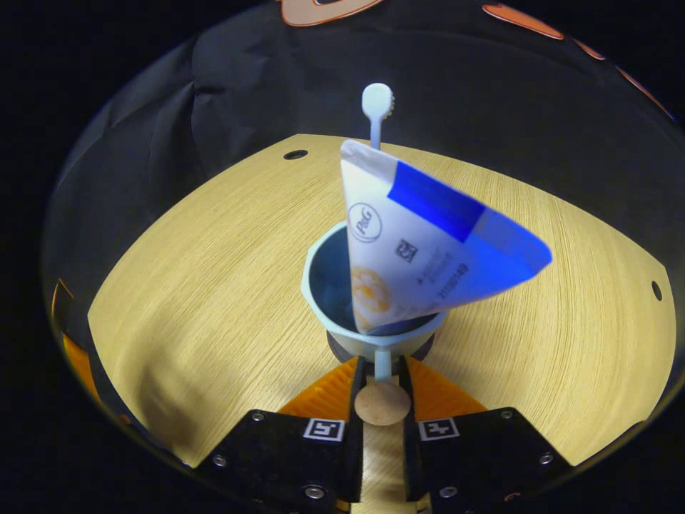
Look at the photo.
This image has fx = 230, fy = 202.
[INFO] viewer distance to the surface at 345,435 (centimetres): 5.5
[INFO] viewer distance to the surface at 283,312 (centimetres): 22.9
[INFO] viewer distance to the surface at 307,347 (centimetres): 20.0
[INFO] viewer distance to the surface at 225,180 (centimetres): 48.2
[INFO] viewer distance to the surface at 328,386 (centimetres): 9.5
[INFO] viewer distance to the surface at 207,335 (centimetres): 21.9
